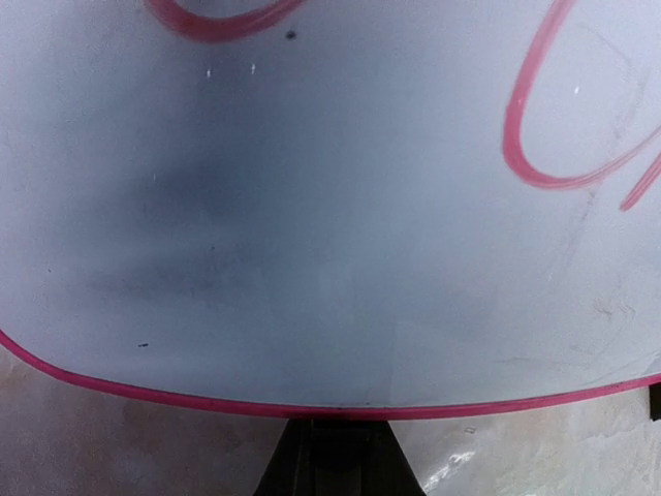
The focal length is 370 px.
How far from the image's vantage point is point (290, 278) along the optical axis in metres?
0.08

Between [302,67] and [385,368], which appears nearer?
[302,67]

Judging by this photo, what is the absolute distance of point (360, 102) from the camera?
0.07m

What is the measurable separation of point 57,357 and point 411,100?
124 millimetres

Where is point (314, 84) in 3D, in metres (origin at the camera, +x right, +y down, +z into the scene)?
(-0.003, -0.031, 0.065)

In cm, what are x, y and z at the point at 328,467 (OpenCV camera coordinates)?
(-0.1, 5.7, 8.4)

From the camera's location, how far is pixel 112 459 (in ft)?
0.28

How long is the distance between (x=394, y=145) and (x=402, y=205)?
13mm

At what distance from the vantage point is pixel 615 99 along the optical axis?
0.07 metres

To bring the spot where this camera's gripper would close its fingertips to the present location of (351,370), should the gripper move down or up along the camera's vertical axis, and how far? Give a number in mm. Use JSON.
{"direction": "up", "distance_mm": 19}

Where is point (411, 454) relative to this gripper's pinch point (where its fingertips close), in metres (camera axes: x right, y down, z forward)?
(0.023, 0.011, 0.002)

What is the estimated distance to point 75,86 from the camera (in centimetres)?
6.2

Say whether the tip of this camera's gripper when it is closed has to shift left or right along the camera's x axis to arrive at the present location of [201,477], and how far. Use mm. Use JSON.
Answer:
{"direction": "left", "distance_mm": 40}

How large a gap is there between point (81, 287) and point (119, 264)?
0.02 metres

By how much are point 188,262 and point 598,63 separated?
0.357ft

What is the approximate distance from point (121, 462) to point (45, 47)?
11.7 centimetres

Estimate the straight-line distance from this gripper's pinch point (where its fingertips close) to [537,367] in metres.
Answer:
0.06

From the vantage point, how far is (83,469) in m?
0.08

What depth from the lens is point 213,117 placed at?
0.07m

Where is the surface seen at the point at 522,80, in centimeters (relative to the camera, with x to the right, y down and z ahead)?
(4.1, -3.6, 6.5)

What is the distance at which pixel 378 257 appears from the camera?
81 mm

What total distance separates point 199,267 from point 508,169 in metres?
0.07

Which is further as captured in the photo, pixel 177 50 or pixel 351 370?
pixel 351 370

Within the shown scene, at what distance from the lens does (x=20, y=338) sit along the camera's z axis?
0.285ft
